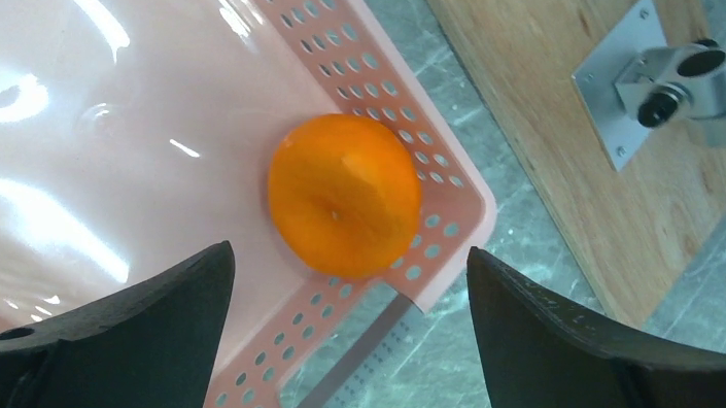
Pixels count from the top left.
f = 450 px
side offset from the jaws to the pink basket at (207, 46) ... 0.075 meters to the left
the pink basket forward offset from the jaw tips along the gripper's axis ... 0.117 meters
